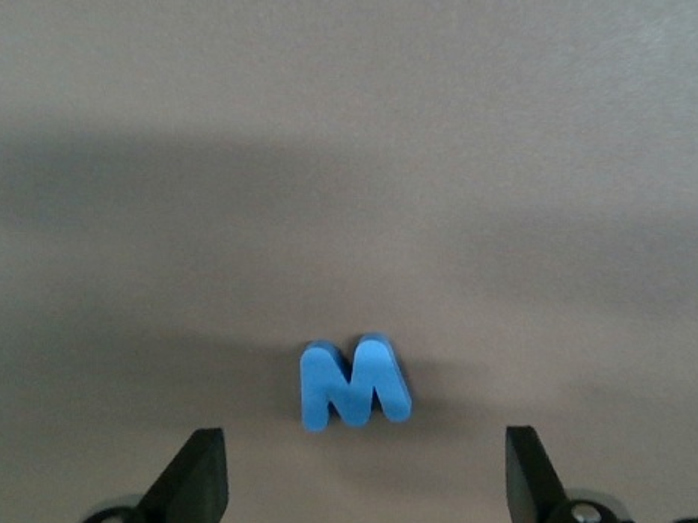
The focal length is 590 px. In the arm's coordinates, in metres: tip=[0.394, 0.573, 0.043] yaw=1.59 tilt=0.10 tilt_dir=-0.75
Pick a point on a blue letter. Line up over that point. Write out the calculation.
Blue letter: at (329, 380)
Going straight down, the gripper lands at: (378, 387)
Gap right in the image: about -0.017 m
Gap up in the image: about 0.001 m
Image right, in the arm's axes = (cos(yaw), sin(yaw)) = (cos(1.59), sin(1.59)) = (-0.019, 1.000)
Image up, in the arm's axes = (-sin(yaw), cos(yaw)) = (-1.000, -0.019)
Move = gap right * image right + gap up * image up = -0.017 * (-0.019, 1.000) + 0.001 * (-1.000, -0.019) = (-0.001, -0.017) m
New position = tip + move = (0.394, 0.573) + (-0.001, -0.017) = (0.393, 0.556) m
Distance to move = sqrt((-0.001)^2 + (-0.017)^2) = 0.017 m
Lined up before the move (within 0.02 m)? 0.017 < 0.02, so yes
